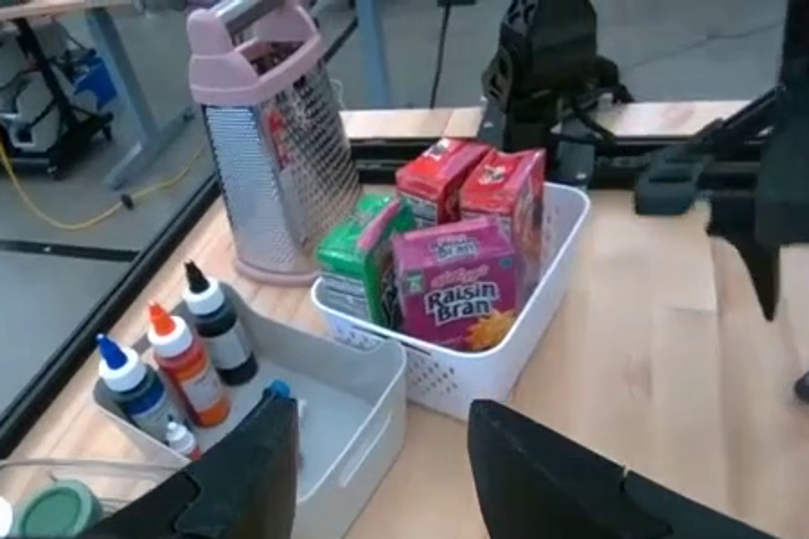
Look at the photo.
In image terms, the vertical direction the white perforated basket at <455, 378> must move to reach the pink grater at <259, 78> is up.
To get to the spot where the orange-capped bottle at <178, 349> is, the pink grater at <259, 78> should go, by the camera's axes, 4.9 cm to the left, 21.5 cm down and 5.6 cm back.
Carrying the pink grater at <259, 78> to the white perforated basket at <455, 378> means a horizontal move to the right in the frame.
